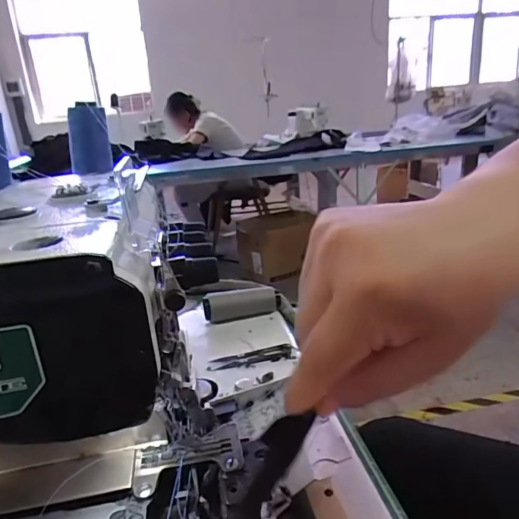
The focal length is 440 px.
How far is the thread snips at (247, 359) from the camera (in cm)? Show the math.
Opposite edges: (208, 366), (297, 349)
True size ≈ 11.1 cm
Size in the image = √((297 - 208)² + (366 - 349)²) = 91 px
Distance from the camera = focal length · true size / size in the image = 440 · 11.1 / 91 = 53.7 cm
